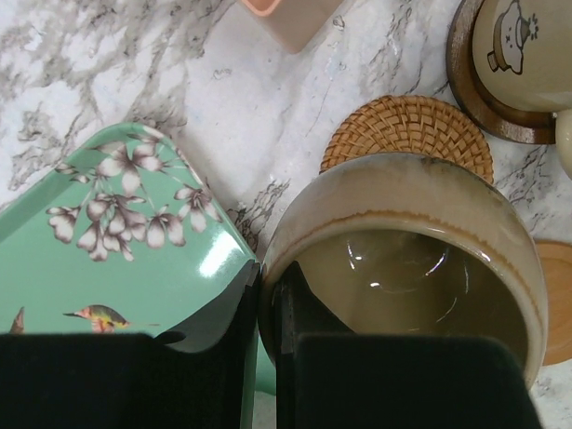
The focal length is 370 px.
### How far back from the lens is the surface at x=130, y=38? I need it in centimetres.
24.3 cm.

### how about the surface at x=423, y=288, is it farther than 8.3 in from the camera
No.

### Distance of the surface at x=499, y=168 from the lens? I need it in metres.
0.224 m.

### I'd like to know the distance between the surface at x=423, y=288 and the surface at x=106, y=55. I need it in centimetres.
24.7 cm.

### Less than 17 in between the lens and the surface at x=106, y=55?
Yes.

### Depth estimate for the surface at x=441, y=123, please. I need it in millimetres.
219 mm.

